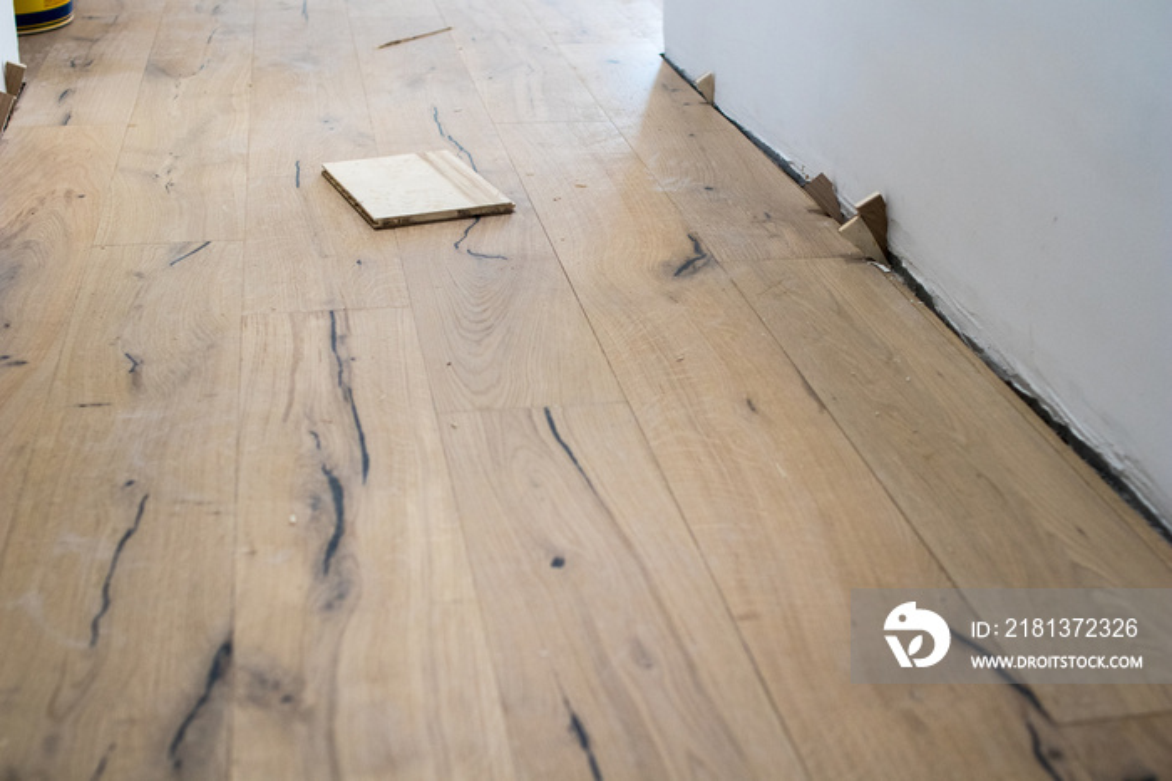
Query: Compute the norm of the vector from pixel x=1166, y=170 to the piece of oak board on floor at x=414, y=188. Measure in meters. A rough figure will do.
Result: roughly 1.1m
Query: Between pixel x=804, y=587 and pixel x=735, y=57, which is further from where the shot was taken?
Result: pixel x=735, y=57
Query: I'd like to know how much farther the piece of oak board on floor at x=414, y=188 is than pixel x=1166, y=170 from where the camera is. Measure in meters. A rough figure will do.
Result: roughly 0.6m
